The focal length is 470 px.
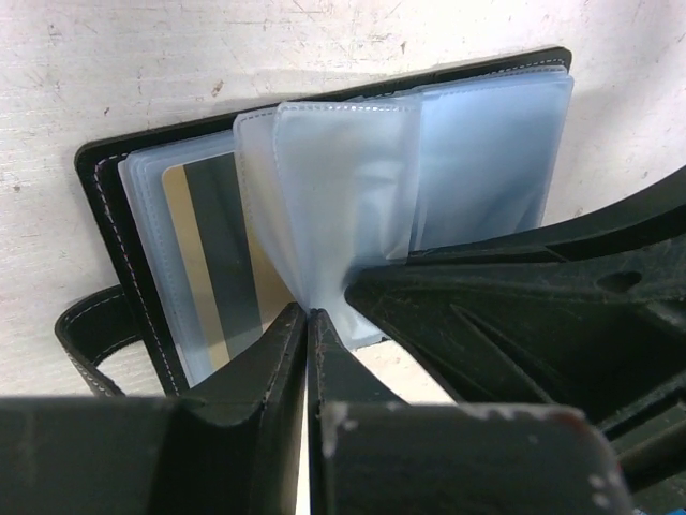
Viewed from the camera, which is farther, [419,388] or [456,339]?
[419,388]

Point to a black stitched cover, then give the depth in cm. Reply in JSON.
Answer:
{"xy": [102, 204], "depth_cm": 11.3}

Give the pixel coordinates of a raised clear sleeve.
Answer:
(343, 193)

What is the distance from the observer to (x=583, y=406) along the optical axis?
0.124 metres

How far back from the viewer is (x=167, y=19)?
101 millimetres

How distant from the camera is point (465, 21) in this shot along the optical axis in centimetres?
13.8

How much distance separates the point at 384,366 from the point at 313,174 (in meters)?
0.114

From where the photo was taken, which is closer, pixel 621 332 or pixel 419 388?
pixel 621 332

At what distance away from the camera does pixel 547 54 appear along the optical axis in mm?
159

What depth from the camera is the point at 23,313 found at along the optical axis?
0.393 feet

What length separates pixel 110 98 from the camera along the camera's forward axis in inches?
4.08

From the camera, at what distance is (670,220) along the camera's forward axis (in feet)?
0.438

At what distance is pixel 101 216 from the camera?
0.375 ft

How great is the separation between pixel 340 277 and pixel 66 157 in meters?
0.085

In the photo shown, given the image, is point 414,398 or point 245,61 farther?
point 414,398

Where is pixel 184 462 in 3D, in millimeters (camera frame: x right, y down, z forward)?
(-12, 16, 35)

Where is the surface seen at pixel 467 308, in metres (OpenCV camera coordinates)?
(0.036, 0.015, 0.136)
